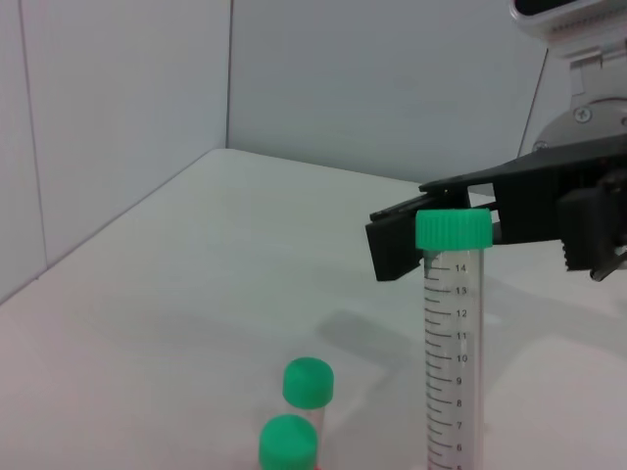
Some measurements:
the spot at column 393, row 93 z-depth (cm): 70.5
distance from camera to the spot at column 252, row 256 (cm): 54.2
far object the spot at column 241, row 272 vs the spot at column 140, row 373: spot at column 241, row 272
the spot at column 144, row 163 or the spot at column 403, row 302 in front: spot at column 403, row 302
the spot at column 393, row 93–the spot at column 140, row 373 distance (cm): 45.6
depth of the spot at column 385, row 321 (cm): 47.7
